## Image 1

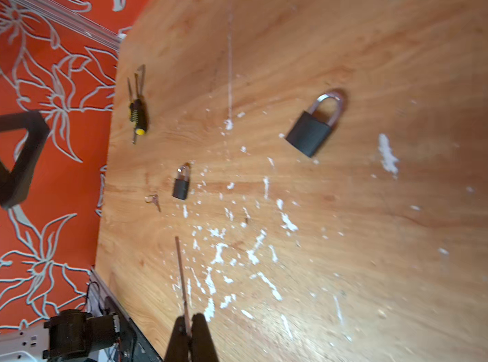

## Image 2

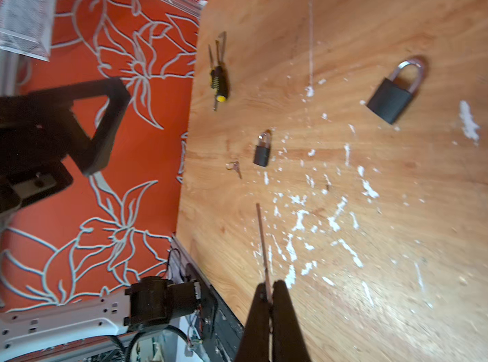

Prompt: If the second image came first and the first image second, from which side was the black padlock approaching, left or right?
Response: right

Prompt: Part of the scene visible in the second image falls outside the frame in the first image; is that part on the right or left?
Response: left

